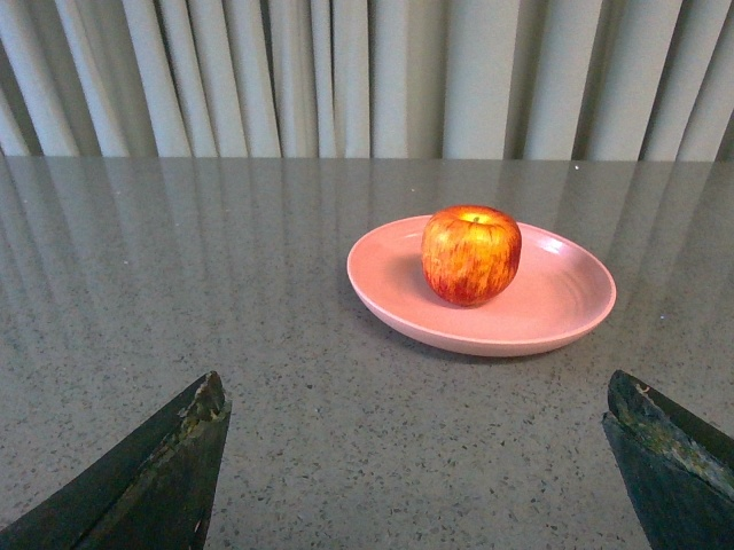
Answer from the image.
To bring the apple and the gripper together by moving only the gripper, which way should it go in the camera view: left or right?
Right.
As the camera sees it, are both 'the gripper isn't left of the apple' and 'the apple isn't right of the gripper' true?
No.
